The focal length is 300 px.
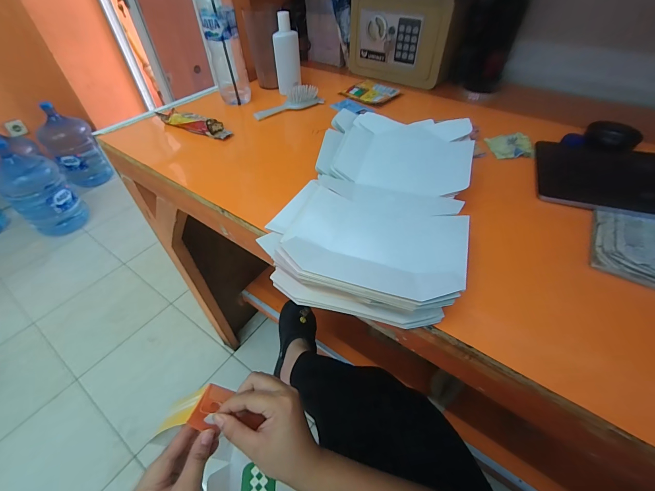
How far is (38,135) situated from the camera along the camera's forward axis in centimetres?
162.6

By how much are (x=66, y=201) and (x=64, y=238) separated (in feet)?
0.642

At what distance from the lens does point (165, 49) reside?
2.017m

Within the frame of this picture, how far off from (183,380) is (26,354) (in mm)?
625

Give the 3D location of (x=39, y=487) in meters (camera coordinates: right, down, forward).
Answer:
(-0.845, 0.710, 0.877)

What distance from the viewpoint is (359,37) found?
687 mm

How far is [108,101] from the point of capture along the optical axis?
5.746ft

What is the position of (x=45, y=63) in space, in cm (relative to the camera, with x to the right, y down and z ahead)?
(-142.6, -91.8, 150.9)

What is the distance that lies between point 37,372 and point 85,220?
82.7 cm

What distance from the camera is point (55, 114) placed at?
1609 mm

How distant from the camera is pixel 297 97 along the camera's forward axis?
622 mm

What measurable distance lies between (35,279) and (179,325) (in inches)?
30.94

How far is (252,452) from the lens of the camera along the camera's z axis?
0.914ft

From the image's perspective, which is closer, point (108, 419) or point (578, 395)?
point (578, 395)

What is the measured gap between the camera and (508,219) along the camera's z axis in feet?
1.399

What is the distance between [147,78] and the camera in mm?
1880

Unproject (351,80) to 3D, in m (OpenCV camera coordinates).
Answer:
(0.065, -0.444, 0.803)

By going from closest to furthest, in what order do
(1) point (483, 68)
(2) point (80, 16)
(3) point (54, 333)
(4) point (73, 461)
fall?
(1) point (483, 68) < (4) point (73, 461) < (3) point (54, 333) < (2) point (80, 16)

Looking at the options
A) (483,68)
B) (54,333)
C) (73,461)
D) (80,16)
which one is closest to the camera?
(483,68)

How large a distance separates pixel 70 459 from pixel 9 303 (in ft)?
2.750

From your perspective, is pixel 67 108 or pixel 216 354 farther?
pixel 67 108

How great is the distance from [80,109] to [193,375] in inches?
64.54

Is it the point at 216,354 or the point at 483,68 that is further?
the point at 216,354
